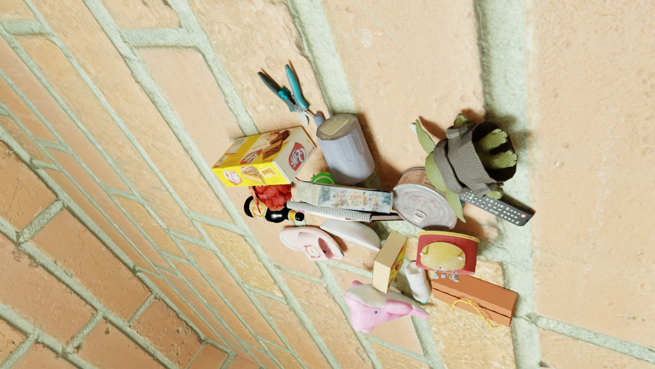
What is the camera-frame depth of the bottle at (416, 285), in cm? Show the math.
Edge pixels: (411, 262), (426, 303)
Physical size across the line of sight ≈ 10.5 cm
Apparent size = √((426 - 411)² + (303 - 262)²) = 44 px
Focal length ≈ 470 px
Distance = focal length × physical size / apparent size = 470 × 10.5 / 44 = 112.2 cm
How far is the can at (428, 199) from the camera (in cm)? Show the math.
Edge pixels: (405, 170), (448, 230)
Physical size across the line of sight ≈ 13.7 cm
Apparent size = √((448 - 405)² + (230 - 170)²) = 74 px
Distance = focal length × physical size / apparent size = 470 × 13.7 / 74 = 87.0 cm
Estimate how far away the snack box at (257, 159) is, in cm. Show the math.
Edge pixels: (212, 167), (316, 148)
Physical size across the line of sight ≈ 22.7 cm
Apparent size = √((316 - 212)² + (167 - 148)²) = 106 px
Distance = focal length × physical size / apparent size = 470 × 22.7 / 106 = 100.7 cm
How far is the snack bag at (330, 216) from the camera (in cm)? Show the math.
Edge pixels: (294, 209), (365, 221)
Physical size across the line of sight ≈ 15.9 cm
Apparent size = √((365 - 294)² + (221 - 209)²) = 72 px
Distance = focal length × physical size / apparent size = 470 × 15.9 / 72 = 103.8 cm
